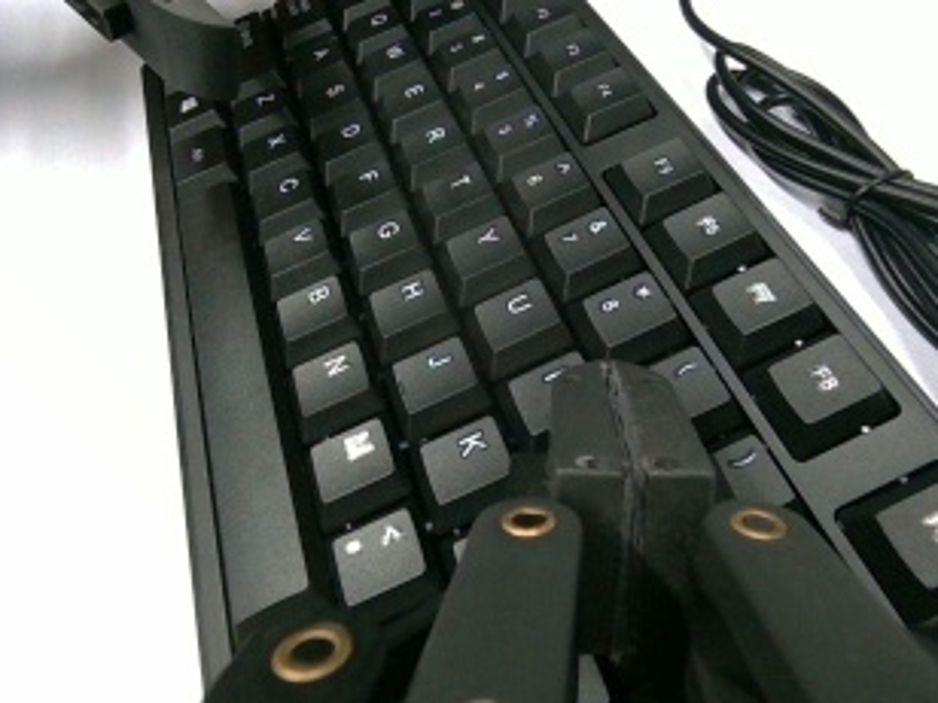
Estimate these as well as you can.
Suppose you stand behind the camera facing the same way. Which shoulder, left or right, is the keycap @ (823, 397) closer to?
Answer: Right
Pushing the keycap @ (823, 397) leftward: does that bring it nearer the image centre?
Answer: Yes
